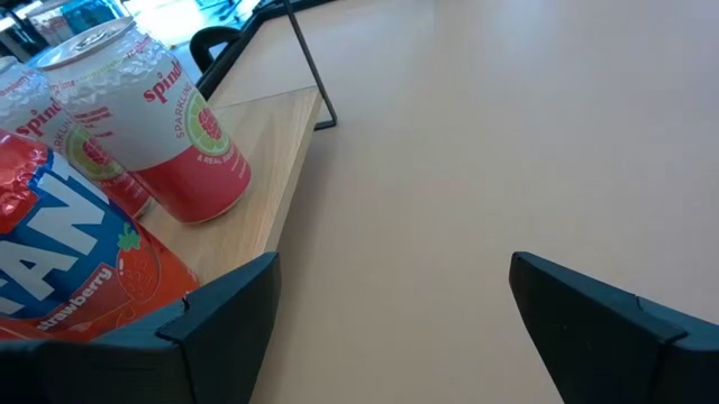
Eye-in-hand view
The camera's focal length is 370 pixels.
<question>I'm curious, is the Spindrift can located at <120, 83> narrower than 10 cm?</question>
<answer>yes</answer>
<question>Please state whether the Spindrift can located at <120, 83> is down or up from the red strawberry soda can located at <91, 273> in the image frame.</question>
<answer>up</answer>
